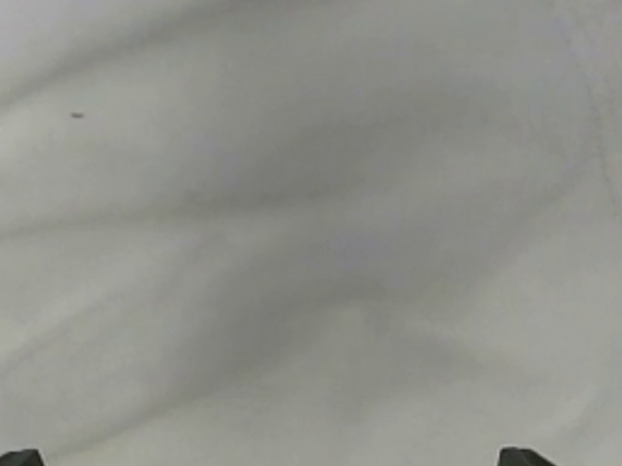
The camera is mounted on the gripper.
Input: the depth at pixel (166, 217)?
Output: That's 19.0 cm.
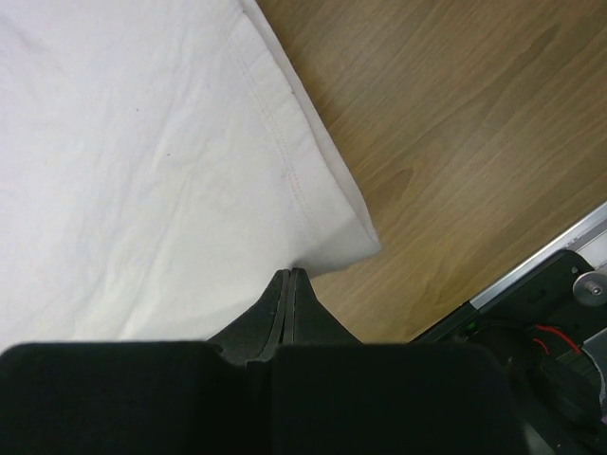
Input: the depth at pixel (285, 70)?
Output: That's 28.9 cm.
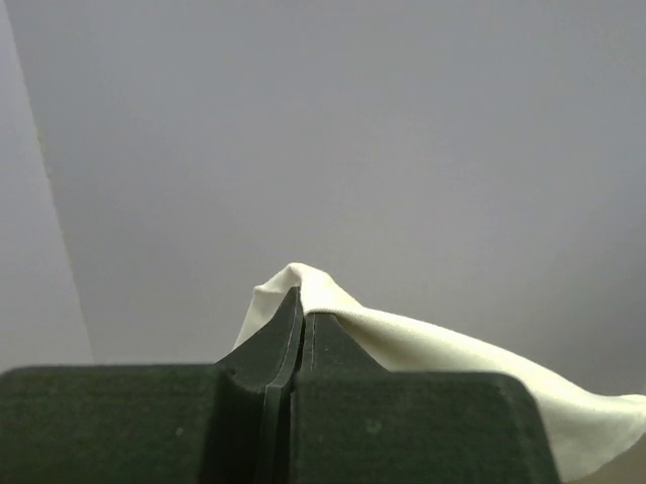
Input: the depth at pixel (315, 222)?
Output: That's 64.4 cm.
